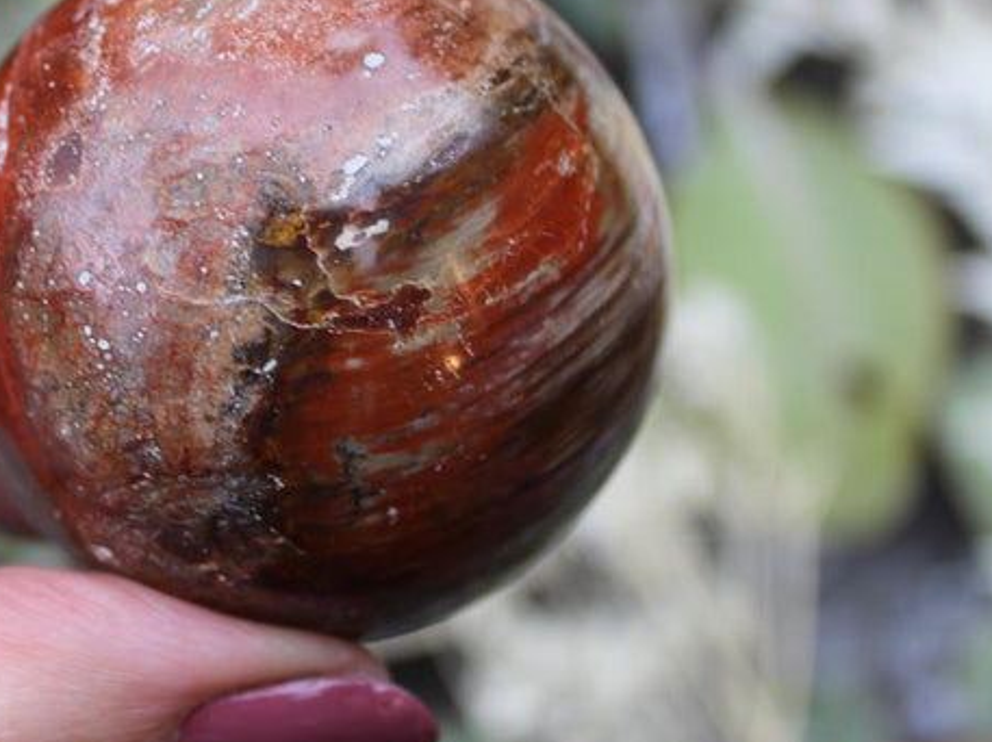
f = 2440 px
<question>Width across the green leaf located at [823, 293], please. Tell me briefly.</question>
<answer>roughly 1.4 inches</answer>
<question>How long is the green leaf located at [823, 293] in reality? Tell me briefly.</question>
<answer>Probably 2.3 inches.</answer>
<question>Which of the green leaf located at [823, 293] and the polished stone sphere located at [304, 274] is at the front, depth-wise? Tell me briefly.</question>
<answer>The polished stone sphere sits closer.</answer>
